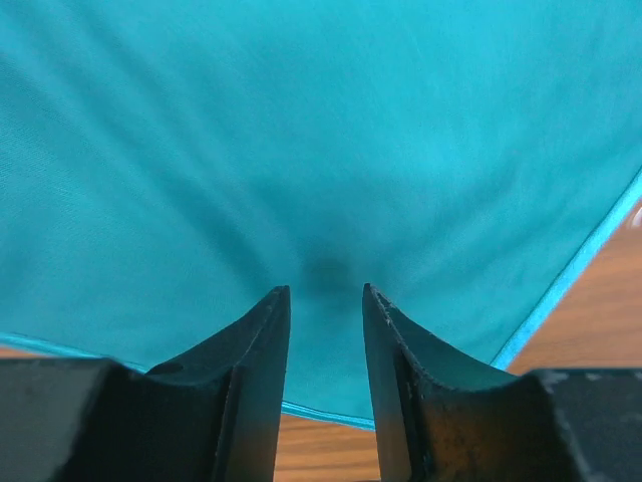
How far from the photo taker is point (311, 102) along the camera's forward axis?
140 mm

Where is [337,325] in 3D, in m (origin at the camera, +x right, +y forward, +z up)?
(0.004, 0.184, -0.037)

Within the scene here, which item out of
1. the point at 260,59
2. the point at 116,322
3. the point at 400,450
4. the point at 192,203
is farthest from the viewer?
the point at 116,322

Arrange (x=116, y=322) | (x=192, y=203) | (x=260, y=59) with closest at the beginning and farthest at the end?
(x=260, y=59), (x=192, y=203), (x=116, y=322)

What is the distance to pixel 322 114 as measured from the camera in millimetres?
142

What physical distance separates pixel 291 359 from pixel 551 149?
0.146 meters

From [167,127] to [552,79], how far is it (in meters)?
0.140

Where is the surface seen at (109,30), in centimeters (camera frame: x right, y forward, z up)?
(-7.1, 12.7, 7.1)

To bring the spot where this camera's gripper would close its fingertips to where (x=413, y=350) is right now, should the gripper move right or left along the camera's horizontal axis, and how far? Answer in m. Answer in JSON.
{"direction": "right", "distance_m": 0.020}

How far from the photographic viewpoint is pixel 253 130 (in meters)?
0.143

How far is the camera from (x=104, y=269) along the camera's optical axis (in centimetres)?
16.5

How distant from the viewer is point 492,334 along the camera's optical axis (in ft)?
0.627

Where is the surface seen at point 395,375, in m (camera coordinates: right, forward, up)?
(0.014, 0.081, -0.026)

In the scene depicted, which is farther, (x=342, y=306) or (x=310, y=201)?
(x=342, y=306)

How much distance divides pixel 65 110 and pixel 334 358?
0.151 meters

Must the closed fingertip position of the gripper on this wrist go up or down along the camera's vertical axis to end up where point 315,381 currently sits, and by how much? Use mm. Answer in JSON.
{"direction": "down", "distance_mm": 50}

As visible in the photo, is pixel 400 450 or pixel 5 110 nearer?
pixel 400 450

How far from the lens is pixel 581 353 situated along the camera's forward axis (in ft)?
0.665

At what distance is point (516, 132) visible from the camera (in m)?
0.149

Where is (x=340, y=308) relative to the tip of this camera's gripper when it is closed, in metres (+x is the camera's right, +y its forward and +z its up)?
(0.007, 0.031, -0.010)

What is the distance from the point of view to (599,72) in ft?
0.462

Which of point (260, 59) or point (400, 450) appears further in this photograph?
point (260, 59)

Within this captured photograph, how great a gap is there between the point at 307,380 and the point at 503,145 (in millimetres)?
140

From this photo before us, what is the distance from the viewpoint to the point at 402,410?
0.074 metres

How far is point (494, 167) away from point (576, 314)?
0.305ft

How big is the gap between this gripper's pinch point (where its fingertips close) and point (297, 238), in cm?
2.8
